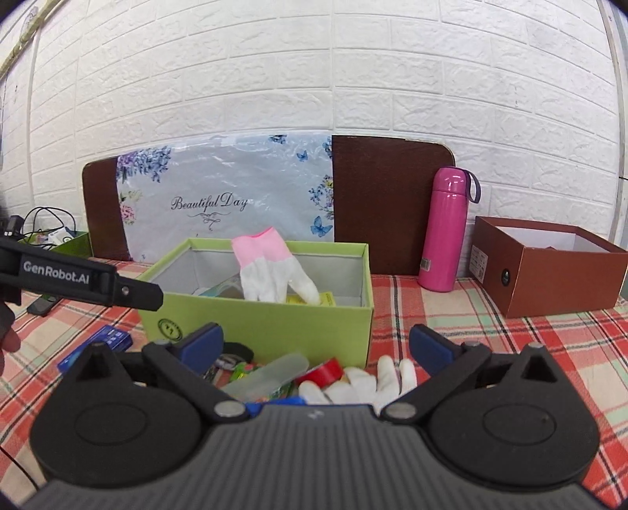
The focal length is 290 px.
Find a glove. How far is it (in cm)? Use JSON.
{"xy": [269, 268], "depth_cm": 37.1}
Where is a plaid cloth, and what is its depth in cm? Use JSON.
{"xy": [474, 319], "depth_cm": 36.0}
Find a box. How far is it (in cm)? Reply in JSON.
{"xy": [535, 268], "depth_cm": 31.5}
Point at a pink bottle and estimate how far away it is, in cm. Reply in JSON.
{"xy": [452, 183], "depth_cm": 40.6}
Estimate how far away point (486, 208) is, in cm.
48.1
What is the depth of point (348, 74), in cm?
43.9
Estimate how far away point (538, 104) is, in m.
0.386
